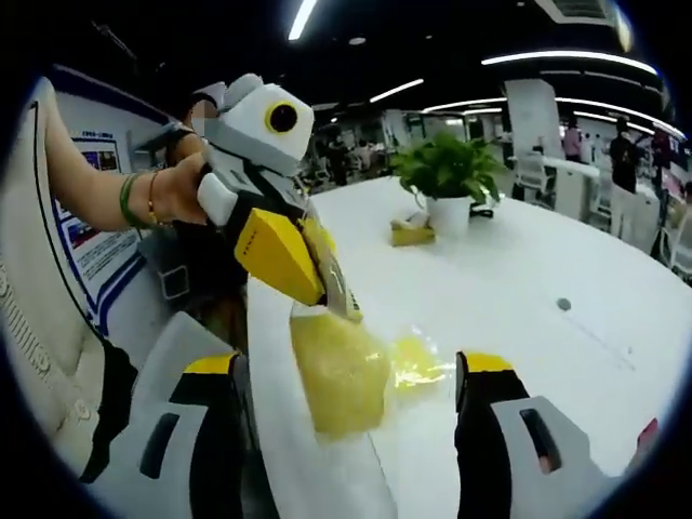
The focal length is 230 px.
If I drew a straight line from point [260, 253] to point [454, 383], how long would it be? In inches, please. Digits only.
12.6
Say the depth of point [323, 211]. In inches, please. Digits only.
48.3
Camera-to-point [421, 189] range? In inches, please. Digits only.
25.7
